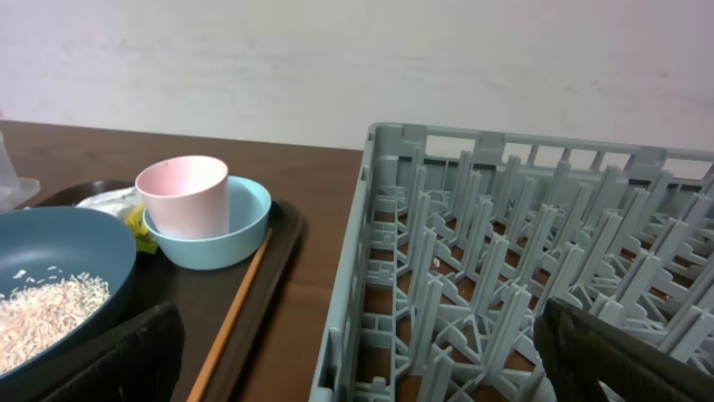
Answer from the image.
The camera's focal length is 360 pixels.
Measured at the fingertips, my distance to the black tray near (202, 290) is 26.8 cm.
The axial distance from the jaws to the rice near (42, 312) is 14.8 cm.
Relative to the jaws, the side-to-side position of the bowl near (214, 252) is 12.7 cm left.
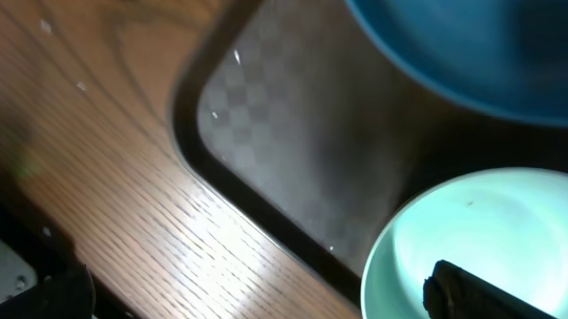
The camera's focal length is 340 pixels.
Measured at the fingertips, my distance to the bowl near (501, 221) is 15.9 cm.
